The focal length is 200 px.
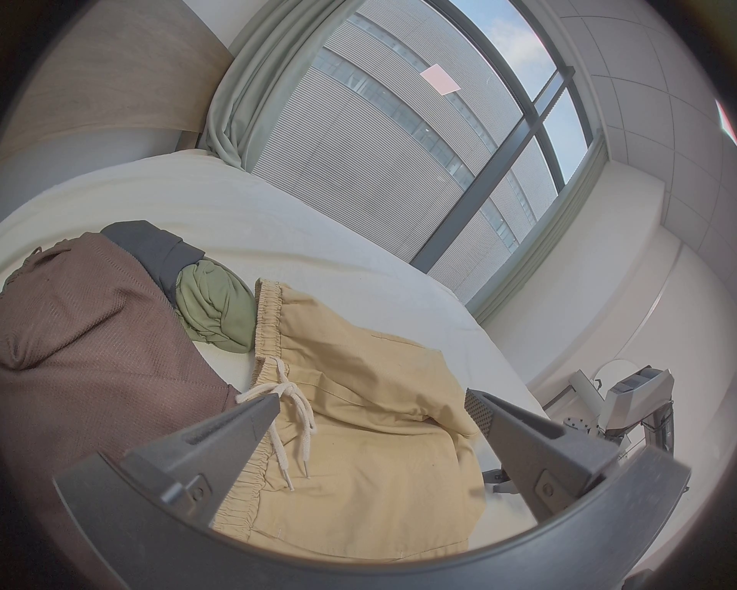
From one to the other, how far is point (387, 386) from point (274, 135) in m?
1.21

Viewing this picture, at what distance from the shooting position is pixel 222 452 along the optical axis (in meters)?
0.04

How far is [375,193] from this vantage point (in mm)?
1147

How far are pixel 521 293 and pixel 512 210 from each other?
2.809 feet

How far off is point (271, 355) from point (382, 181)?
1203 mm

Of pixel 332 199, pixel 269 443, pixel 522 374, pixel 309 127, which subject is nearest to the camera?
pixel 269 443

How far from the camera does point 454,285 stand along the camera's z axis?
65.44 inches

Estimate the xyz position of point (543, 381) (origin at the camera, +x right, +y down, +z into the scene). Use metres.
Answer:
(1.816, 0.890, 1.541)

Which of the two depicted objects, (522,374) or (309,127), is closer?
(309,127)

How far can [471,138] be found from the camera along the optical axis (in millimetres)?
1045

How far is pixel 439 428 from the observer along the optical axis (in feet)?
0.86

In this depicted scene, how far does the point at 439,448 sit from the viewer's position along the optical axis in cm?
23.4

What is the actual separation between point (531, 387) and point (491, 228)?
1615mm

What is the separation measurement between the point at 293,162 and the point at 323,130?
239mm

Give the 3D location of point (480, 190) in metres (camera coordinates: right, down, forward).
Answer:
(0.799, -0.747, 1.201)

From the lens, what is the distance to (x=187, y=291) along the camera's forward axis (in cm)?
16.9

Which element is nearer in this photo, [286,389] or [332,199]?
[286,389]

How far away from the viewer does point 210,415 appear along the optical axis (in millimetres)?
117

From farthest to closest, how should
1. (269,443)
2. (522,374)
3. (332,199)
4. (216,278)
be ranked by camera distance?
1. (522,374)
2. (332,199)
3. (216,278)
4. (269,443)

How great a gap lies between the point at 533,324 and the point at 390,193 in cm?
175.8

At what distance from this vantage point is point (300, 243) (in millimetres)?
514

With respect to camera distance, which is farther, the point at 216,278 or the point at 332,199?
the point at 332,199

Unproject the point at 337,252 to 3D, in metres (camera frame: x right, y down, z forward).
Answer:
(-0.098, -0.140, 0.635)
